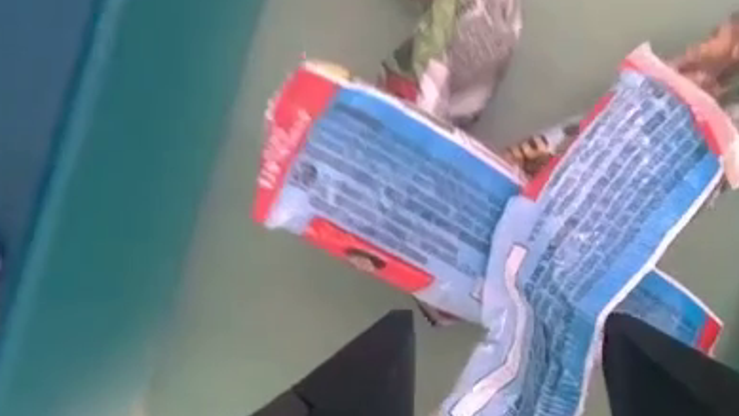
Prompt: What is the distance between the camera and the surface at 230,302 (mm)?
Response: It's 182 mm away.

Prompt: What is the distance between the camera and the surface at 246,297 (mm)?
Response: It's 182 mm away.

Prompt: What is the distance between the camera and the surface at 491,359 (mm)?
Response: It's 118 mm away.

